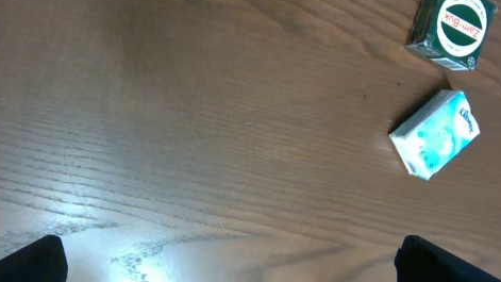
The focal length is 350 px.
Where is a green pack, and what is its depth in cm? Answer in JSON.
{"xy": [455, 14], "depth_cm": 30.7}
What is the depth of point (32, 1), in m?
0.240
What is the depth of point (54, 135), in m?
0.256
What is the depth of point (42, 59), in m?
0.246
